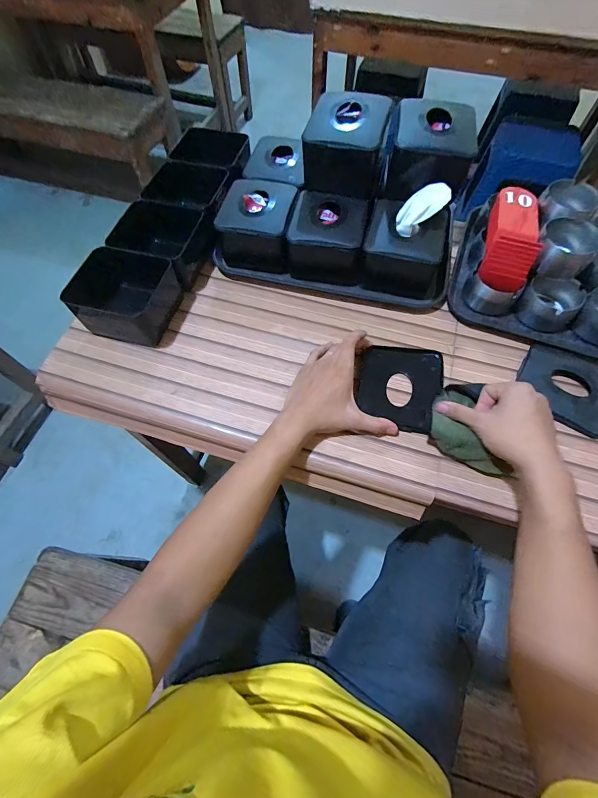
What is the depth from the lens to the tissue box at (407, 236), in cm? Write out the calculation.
Edges: (422, 188), (421, 298)
Actual size across the line of sight: about 17.4 cm
Size in the image = sqrt((422 - 421)^2 + (298 - 188)^2) = 110 px
Focal length: about 350 px
Distance = focal length * actual size / size in the image = 350 * 17.4 / 110 = 55.4 cm
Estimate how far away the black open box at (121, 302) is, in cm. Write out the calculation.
Edges: (67, 284), (177, 310)
Actual size across the line of sight: about 17.4 cm
Size in the image = sqrt((177 - 67)^2 + (310 - 284)^2) = 113 px
Distance = focal length * actual size / size in the image = 350 * 17.4 / 113 = 53.9 cm
